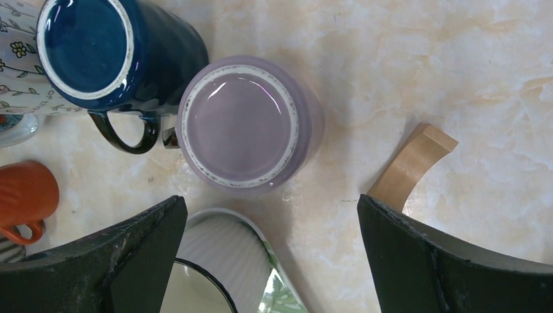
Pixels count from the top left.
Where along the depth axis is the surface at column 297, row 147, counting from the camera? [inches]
6.4
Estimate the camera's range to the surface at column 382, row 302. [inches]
4.5
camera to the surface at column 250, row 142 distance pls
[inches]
6.6
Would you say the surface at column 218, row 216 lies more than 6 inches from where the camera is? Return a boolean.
true
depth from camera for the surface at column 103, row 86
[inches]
7.2
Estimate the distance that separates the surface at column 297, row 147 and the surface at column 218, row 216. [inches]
4.9
